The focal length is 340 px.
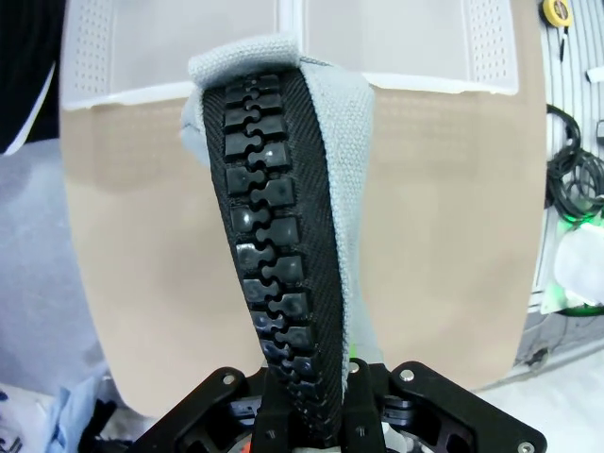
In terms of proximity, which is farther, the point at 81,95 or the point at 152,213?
the point at 152,213

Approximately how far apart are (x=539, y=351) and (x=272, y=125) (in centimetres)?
201.0

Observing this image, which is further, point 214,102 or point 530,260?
point 530,260

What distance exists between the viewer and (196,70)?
0.255 feet

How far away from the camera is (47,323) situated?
4.463 feet

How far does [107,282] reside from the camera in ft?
1.199

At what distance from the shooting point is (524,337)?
145.0cm

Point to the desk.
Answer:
[132, 256]

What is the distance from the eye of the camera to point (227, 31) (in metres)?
0.303

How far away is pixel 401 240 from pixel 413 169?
0.080 meters

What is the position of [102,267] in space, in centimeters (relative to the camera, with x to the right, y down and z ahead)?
(-24.1, 4.2, 36.0)

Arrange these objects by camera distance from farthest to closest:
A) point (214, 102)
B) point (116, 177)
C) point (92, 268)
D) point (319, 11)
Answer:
point (92, 268) > point (116, 177) > point (319, 11) > point (214, 102)

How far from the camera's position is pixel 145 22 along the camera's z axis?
291 mm

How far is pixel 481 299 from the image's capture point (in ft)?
1.320

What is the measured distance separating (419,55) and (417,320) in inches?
12.28

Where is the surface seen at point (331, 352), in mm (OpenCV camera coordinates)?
(7, 29, 78)

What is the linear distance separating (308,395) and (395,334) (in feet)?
1.173

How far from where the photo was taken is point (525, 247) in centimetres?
38.8
